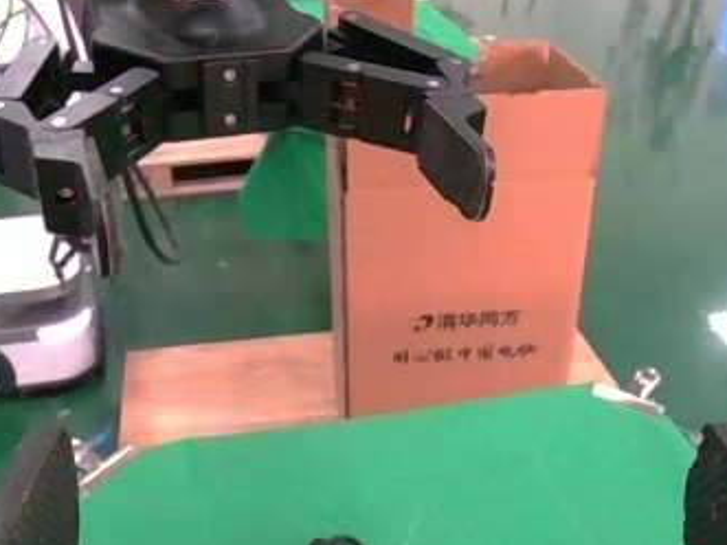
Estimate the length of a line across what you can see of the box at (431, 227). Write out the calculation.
Physical size ≈ 44.4 cm
Edges: (330, 231), (589, 223)
Size in pixels = √((589 - 330)² + (231 - 223)²) = 259 px
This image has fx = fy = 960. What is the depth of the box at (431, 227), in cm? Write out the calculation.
Depth = focal length · physical size / size in pixels = 960 · 44.4 / 259 = 164.6 cm
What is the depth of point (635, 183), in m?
2.87
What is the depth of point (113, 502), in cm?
90.8
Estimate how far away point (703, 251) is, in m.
2.50
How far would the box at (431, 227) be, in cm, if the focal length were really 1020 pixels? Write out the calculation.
Depth = focal length · physical size / size in pixels = 1020 · 44.4 / 259 = 174.9 cm
